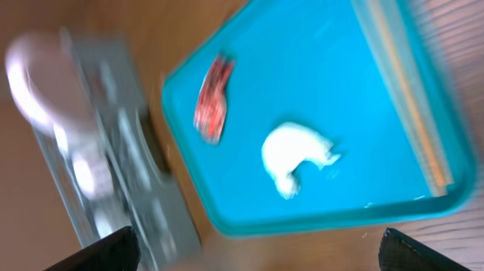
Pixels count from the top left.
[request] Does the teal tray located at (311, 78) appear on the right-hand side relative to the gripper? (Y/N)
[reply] Y
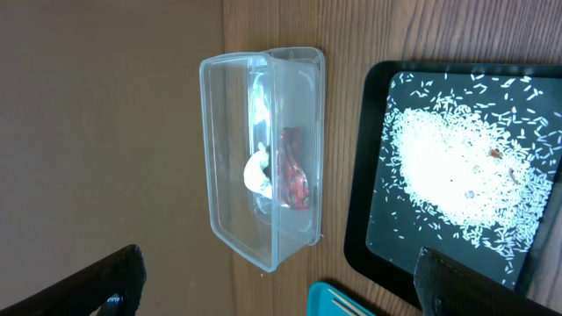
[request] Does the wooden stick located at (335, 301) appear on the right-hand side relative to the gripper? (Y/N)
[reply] Y
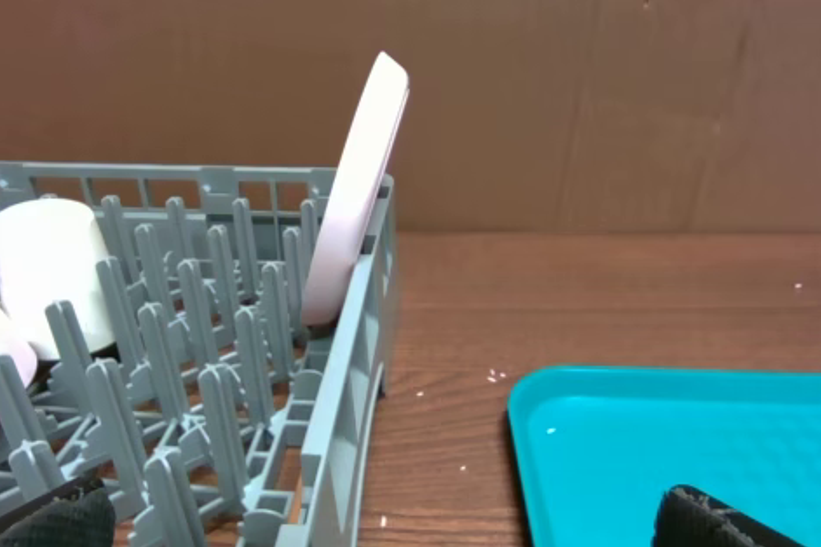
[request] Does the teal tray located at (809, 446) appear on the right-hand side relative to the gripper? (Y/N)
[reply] Y
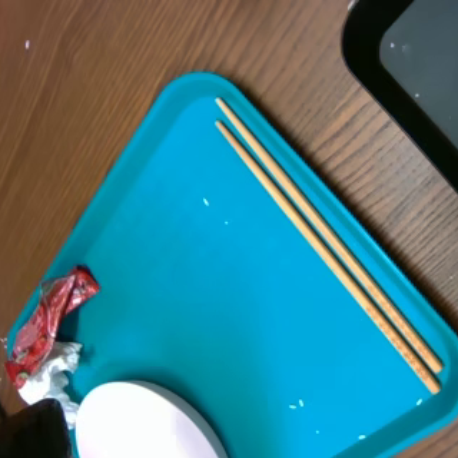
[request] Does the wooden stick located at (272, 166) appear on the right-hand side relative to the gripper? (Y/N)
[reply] N
